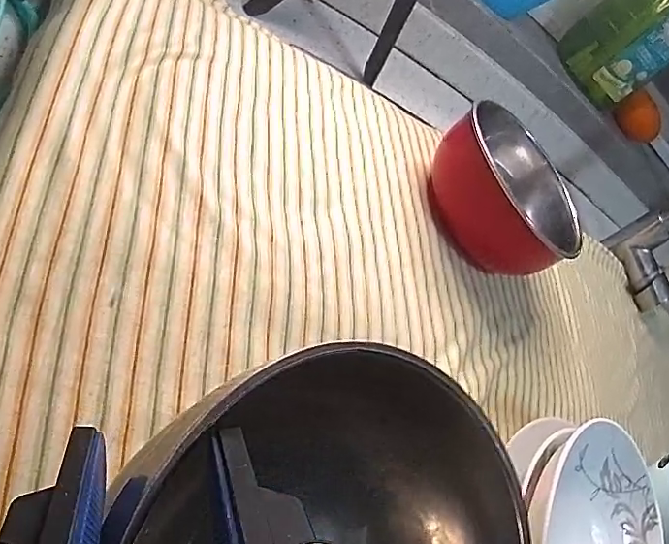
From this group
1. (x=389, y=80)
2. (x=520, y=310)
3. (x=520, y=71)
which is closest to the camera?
(x=520, y=310)

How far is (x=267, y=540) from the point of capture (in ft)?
0.28

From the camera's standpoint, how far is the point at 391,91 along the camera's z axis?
0.48 m

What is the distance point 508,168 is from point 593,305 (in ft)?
0.56

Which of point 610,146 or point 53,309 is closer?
point 53,309

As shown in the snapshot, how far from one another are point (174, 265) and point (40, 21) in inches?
6.33

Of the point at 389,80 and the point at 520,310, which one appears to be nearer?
the point at 520,310

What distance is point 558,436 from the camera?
27.8cm

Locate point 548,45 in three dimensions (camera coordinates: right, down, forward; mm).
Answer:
(259, -251, 621)

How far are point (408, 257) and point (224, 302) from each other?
0.410 ft

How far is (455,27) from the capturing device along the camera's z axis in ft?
1.72

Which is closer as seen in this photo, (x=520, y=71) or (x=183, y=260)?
(x=183, y=260)

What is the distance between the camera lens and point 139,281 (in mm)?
204

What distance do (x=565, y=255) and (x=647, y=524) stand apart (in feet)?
0.56

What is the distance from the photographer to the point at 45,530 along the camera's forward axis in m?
0.08

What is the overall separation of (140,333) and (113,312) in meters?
0.01

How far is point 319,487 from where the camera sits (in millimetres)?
176

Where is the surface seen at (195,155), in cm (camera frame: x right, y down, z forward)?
(-5.9, -5.1, 24.9)

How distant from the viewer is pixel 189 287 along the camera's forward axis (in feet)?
0.71

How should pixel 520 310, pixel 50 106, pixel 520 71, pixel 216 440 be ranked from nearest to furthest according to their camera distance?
pixel 216 440, pixel 50 106, pixel 520 310, pixel 520 71

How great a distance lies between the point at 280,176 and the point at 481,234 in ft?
0.41

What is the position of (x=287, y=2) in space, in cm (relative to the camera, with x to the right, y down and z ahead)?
(-2.7, -21.4, 44.3)

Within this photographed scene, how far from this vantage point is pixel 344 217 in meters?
0.30
